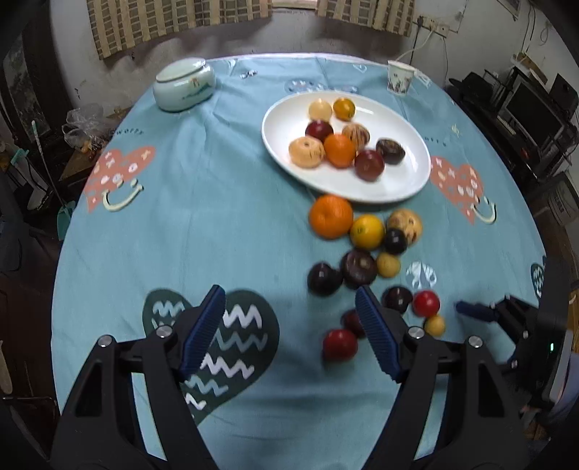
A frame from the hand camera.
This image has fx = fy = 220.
At what distance from the camera does pixel <414, 78> appear? Report lengths in centimeters.
Answer:
49.6 cm.
how far pixel <372, 287> from pixel <286, 379>
Report lengths in centimeters.
Answer:
12.7 cm.
Taking pixel <286, 379> as the reference, how far behind it is pixel <356, 223> in depth? Report lengths in centimeters.
Answer:
5.1 cm.
What's the length of the vector from pixel <414, 78> to pixel <294, 38>? Report lengths in centimeters.
Answer:
63.7 cm.
Check the photo: how much farther is pixel <294, 38> than pixel <350, 161>? Report lengths in centimeters.
Answer:
50.7 cm.
